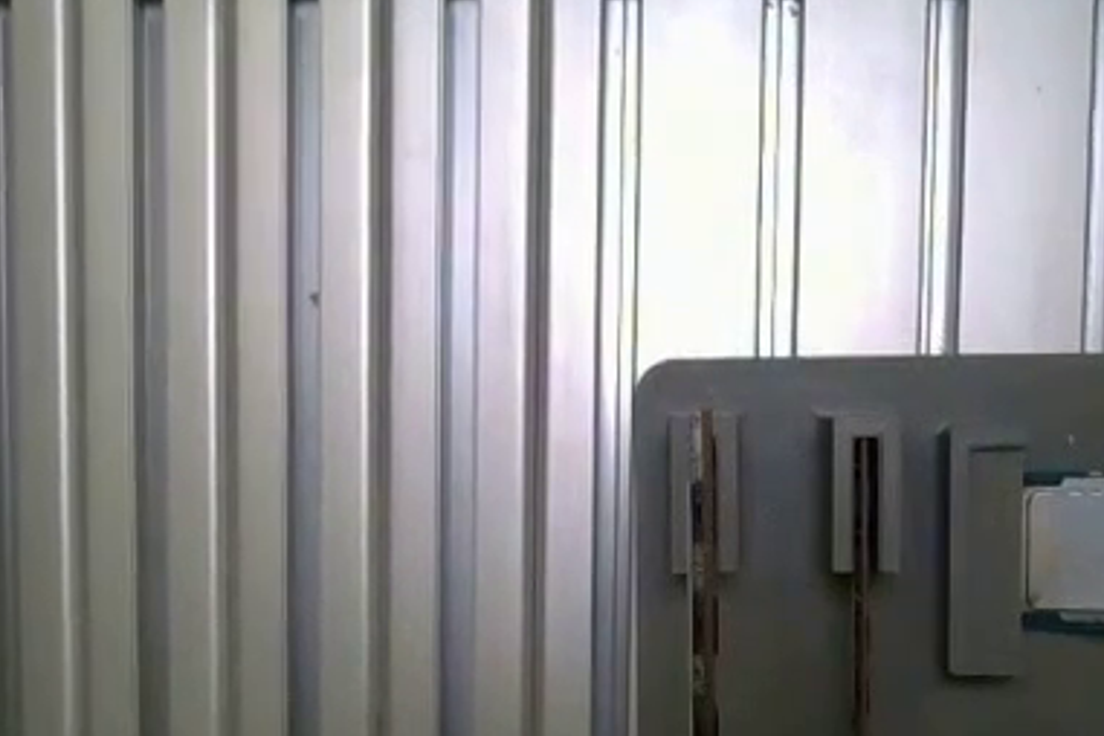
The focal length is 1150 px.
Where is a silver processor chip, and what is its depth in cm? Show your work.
Pixel: (1099, 528)
Edge pixels: (1098, 476), (1098, 618)
Size in pixels = 618 - 476 = 142 px
Real size ≈ 3.3 cm
Distance from the camera = focal length × real size / size in pixels = 1150 × 3.3 / 142 = 26.7 cm
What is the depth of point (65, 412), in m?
0.290
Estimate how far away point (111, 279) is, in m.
0.287
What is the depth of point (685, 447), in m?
0.274
